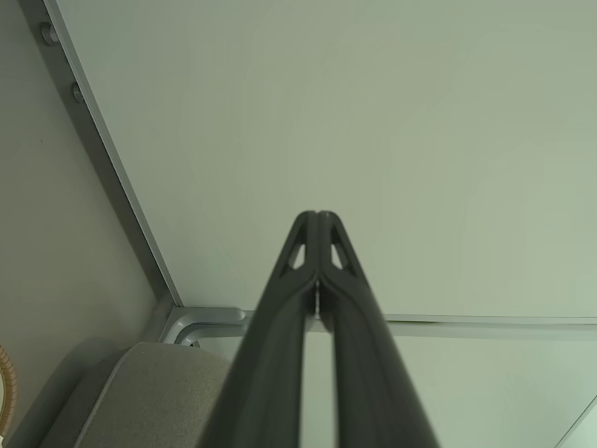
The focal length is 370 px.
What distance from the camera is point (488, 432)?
1.125 meters

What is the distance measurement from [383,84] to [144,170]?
46.6cm

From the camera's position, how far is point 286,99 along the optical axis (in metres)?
0.573

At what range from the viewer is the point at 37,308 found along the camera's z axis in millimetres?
606

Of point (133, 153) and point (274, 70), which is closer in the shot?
point (274, 70)

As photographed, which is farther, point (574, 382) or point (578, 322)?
point (574, 382)

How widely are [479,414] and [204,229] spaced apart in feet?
3.145

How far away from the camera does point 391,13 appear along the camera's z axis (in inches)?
18.62

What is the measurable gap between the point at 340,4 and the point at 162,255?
2.099ft

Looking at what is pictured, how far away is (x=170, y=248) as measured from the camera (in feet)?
2.698

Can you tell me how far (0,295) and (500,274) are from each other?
88.3cm

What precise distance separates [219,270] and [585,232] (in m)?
0.739

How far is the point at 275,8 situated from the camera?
1.603ft

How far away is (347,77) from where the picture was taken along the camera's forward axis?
1.767ft

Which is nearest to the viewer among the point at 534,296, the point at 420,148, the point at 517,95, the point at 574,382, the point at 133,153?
the point at 517,95

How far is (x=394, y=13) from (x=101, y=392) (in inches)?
28.99

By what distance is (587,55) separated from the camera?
1.477 feet

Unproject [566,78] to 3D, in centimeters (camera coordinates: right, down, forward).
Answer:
(37.8, -20.3, 47.5)

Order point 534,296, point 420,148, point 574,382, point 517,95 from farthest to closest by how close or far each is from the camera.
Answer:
1. point 574,382
2. point 534,296
3. point 420,148
4. point 517,95

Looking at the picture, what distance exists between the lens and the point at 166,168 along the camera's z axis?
68.5 cm

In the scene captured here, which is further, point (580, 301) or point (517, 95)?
point (580, 301)

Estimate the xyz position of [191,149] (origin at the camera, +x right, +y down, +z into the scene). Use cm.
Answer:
(-19.2, -13.7, 65.1)

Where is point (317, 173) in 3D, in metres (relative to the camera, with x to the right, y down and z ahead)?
(0.036, -0.095, 0.655)
